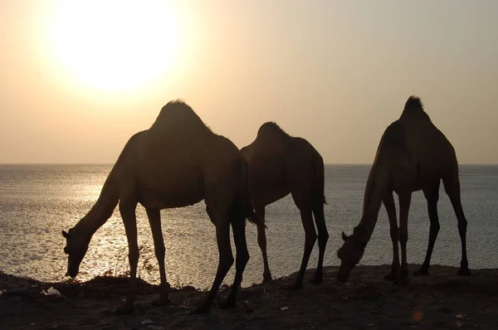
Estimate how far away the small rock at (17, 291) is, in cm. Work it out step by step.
Edges: (4, 292), (27, 289)
Real span ~ 39.2 cm
Apparent span = sqrt((27 - 4)**2 + (292 - 289)**2) = 23 px
Focal length ~ 630 px
Depth = focal length * real span / apparent span = 630 * 39.2 / 23 = 1073.7 cm
